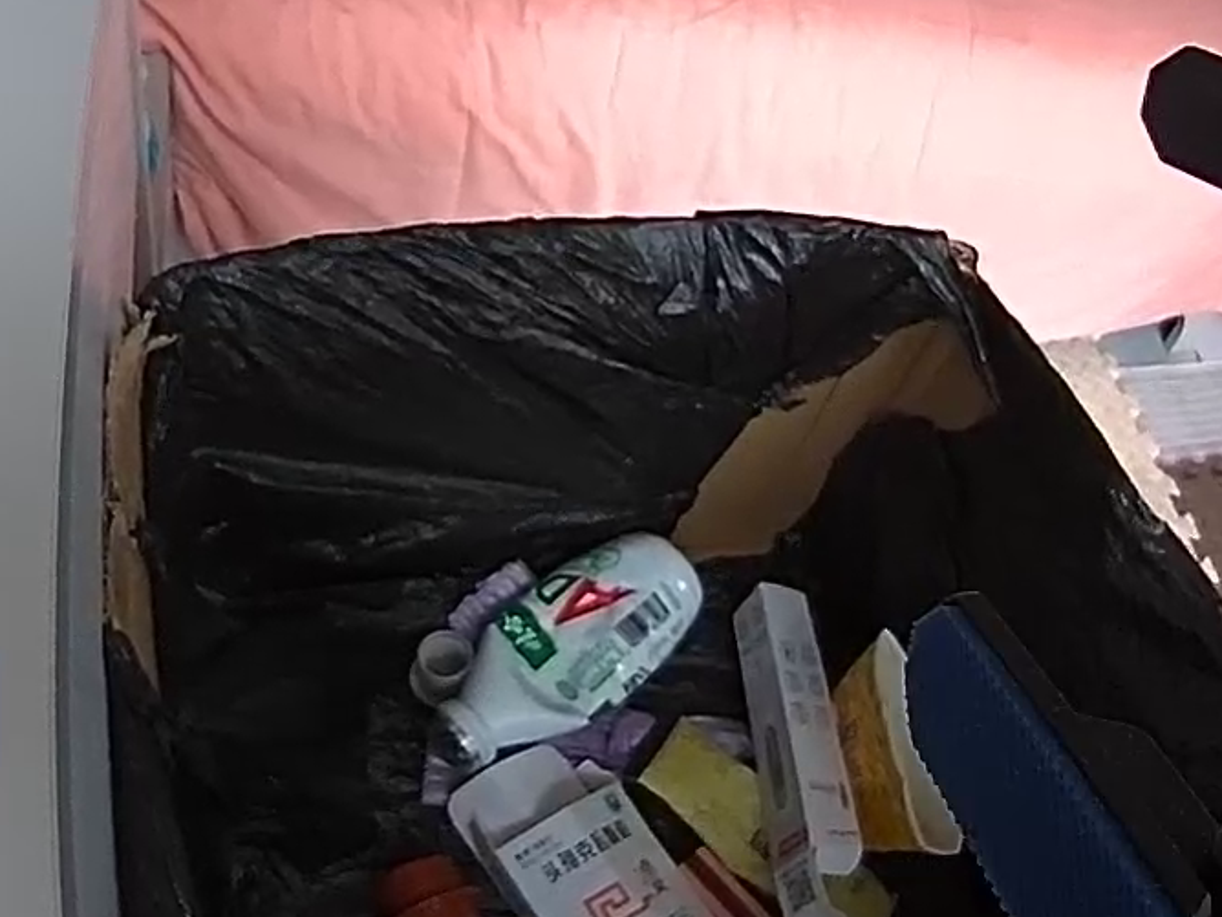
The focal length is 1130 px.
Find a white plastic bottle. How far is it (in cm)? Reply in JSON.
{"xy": [578, 632], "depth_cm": 48.1}
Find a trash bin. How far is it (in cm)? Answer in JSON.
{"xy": [1091, 440], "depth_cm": 34.9}
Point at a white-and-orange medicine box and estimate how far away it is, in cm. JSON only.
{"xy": [615, 897], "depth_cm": 40.9}
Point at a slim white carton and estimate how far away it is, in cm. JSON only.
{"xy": [789, 769], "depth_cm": 43.5}
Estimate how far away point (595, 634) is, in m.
0.481
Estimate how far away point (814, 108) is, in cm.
94.5
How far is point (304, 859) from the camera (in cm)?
42.7
